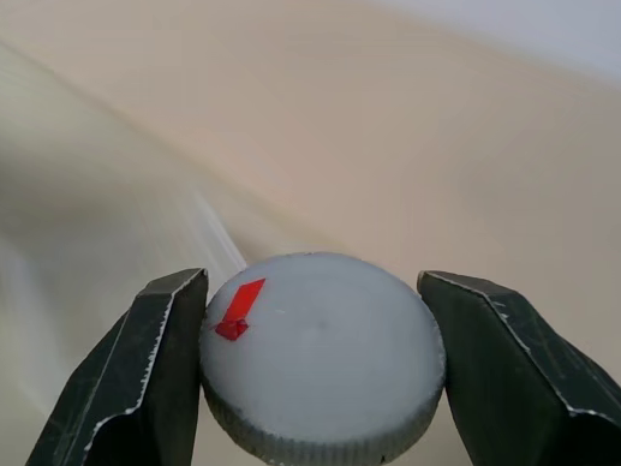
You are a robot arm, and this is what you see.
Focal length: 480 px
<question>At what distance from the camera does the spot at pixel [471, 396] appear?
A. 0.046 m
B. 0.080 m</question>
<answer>B. 0.080 m</answer>
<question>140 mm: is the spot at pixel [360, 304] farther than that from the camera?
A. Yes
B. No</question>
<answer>B. No</answer>
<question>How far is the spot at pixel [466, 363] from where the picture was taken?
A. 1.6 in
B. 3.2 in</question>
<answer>B. 3.2 in</answer>
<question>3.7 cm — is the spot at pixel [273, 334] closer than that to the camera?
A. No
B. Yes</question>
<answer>A. No</answer>
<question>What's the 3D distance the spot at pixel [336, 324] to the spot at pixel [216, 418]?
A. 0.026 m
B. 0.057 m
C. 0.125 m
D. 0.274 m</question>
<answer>A. 0.026 m</answer>
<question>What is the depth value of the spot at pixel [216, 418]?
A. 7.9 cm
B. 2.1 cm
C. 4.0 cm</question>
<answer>A. 7.9 cm</answer>
